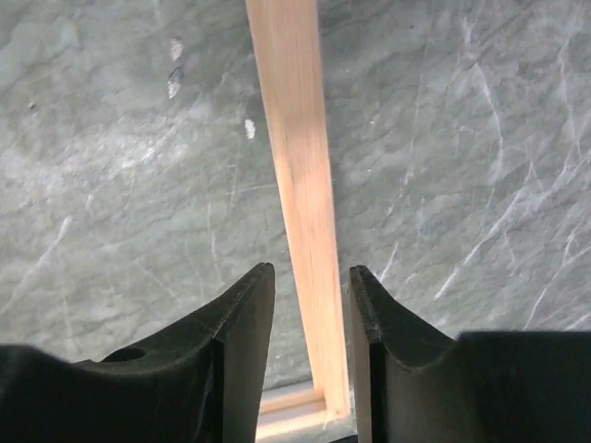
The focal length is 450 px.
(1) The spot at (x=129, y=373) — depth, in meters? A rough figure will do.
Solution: 0.04 meters
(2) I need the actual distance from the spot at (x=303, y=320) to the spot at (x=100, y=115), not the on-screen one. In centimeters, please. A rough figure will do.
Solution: 15 centimeters
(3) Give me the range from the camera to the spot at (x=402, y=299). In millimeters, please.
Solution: 258 millimeters
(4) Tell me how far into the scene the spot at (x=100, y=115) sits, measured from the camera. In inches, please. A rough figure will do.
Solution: 6 inches
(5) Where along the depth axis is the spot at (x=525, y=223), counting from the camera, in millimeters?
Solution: 236 millimeters
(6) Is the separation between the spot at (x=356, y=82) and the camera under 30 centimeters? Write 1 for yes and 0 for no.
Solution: 1
